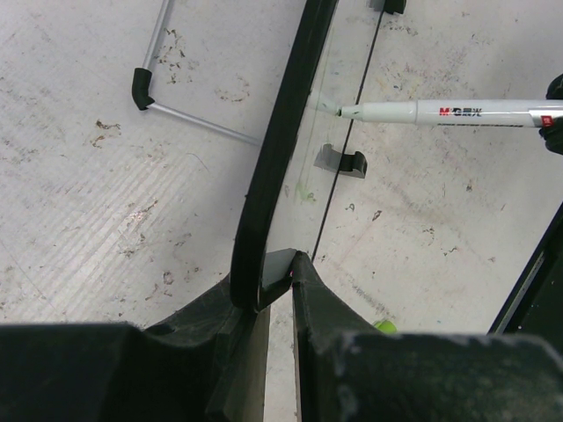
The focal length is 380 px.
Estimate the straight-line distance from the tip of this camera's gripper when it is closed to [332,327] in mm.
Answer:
74

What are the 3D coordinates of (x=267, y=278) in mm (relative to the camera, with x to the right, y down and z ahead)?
(-4, 21, 117)

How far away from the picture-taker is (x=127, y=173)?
25.7 centimetres

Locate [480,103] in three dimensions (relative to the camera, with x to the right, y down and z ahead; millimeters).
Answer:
(76, -41, 143)

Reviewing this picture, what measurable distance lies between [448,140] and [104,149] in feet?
0.897

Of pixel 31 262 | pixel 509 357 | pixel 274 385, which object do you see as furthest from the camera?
pixel 274 385

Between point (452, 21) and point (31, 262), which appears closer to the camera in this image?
point (31, 262)

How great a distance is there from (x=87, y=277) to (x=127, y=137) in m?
0.096

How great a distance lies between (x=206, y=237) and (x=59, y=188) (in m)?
0.098

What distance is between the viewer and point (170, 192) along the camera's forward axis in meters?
0.264

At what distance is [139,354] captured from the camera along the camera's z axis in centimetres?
3.8

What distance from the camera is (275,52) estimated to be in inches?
11.23

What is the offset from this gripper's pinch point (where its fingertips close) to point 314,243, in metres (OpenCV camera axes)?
(0.027, 0.007, 0.143)

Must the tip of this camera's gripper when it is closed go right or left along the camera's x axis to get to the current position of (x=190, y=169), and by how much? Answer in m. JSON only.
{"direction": "left", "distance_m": 0.062}

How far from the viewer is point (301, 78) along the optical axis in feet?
0.331

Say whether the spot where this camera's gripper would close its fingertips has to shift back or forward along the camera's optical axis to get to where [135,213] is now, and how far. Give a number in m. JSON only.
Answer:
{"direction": "forward", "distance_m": 0.109}

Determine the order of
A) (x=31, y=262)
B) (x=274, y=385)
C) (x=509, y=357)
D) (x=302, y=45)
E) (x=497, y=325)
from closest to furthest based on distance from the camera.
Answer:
(x=509, y=357)
(x=302, y=45)
(x=31, y=262)
(x=274, y=385)
(x=497, y=325)

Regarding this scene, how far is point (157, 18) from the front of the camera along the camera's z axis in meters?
0.263

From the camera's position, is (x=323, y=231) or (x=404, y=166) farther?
(x=404, y=166)

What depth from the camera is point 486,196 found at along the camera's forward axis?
1.111ft

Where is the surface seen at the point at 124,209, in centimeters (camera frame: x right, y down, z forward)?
(-10.4, -0.1, 25.6)

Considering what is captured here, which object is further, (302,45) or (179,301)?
(179,301)

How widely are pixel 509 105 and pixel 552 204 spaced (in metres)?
0.286

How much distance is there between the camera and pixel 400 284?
314mm

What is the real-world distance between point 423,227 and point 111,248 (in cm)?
24.3

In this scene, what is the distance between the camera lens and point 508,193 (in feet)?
1.134

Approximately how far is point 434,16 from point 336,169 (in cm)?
16.4
